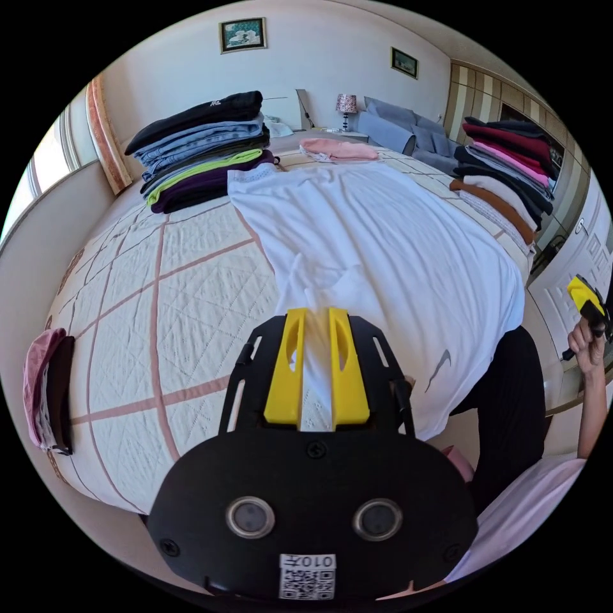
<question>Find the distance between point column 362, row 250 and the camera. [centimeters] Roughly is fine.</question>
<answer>24 cm.</answer>
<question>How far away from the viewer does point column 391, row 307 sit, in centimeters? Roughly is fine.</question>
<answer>19 cm.</answer>
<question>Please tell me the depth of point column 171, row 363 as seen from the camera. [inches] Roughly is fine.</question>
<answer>6 in.</answer>
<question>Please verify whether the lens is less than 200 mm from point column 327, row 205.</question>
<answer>Nope.</answer>
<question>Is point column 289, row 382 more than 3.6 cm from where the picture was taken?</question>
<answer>Yep.</answer>
